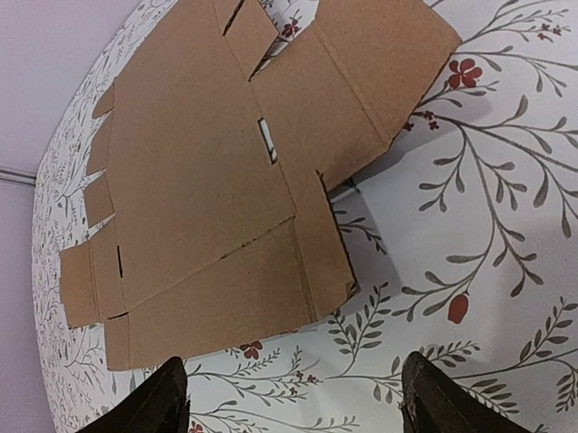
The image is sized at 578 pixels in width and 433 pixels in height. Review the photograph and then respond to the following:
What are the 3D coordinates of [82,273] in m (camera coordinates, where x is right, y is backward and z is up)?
(-0.212, -0.262, -0.060)

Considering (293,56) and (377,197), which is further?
(293,56)

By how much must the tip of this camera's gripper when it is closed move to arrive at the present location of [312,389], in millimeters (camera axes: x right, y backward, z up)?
(9, -33, -27)

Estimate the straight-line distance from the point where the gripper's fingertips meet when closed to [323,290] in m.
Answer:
0.04

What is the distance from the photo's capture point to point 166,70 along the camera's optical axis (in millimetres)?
232

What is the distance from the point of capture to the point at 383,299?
0.12 m

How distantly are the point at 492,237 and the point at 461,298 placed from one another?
0.082 ft

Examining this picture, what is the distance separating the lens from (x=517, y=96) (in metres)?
0.09

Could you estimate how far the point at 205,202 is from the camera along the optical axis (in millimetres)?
179

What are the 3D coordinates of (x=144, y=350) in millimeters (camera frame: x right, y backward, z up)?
(-106, -191, -98)

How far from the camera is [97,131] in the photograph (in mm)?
311

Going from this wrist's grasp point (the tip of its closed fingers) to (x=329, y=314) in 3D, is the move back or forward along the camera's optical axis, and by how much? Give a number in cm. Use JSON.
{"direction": "forward", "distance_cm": 3.4}

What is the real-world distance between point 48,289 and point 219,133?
473 millimetres

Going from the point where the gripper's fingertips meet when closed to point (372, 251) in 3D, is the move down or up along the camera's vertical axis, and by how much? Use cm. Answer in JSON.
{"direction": "up", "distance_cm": 3.8}

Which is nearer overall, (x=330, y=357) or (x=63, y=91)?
(x=330, y=357)

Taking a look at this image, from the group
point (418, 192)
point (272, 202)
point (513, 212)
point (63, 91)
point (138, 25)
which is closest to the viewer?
point (513, 212)

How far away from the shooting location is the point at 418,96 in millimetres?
91

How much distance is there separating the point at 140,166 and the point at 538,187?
261 mm

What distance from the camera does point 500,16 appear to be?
96 millimetres

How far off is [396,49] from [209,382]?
193 mm

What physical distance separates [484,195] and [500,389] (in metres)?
0.07

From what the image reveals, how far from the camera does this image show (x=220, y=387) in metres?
0.16

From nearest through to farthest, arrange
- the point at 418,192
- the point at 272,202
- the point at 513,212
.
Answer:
1. the point at 513,212
2. the point at 418,192
3. the point at 272,202

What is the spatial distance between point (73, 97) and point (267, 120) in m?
0.54

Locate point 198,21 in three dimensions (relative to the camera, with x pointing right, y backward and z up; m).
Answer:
(-0.078, -0.218, 0.164)

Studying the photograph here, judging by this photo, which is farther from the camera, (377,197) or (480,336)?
(377,197)

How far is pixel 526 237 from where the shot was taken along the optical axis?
87 mm
